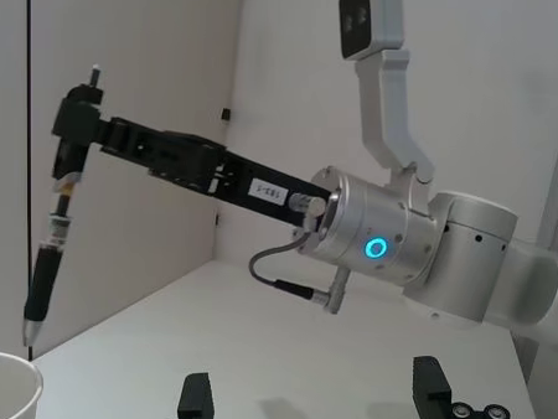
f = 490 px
The range from the camera to pixel (x=25, y=36) is 0.417m.
The distance between the camera and pixel (x=154, y=409) comes out to 0.443m.
Between pixel (x=329, y=243) and pixel (x=211, y=336), the greater distance from the camera belongs to pixel (x=211, y=336).
The scene depth at pixel (x=486, y=56) is 0.670m.
Seen from the camera, pixel (x=125, y=347) lies at a depth of 0.535m.
Pixel (x=479, y=366) sits 0.620m from the camera.
